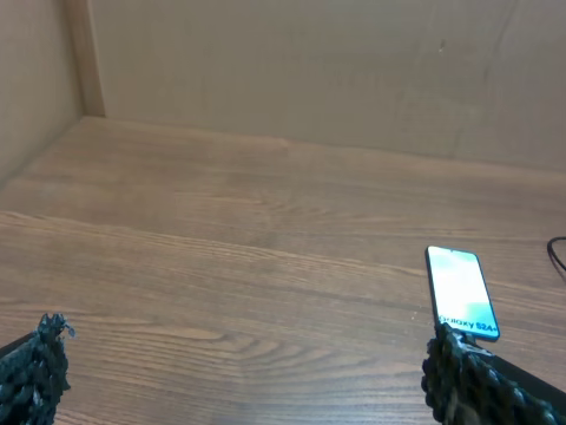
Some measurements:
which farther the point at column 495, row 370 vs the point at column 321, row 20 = the point at column 321, row 20
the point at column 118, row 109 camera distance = 88 cm
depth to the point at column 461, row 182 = 81 cm
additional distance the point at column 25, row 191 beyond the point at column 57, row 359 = 55 cm
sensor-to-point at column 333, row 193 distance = 73 cm
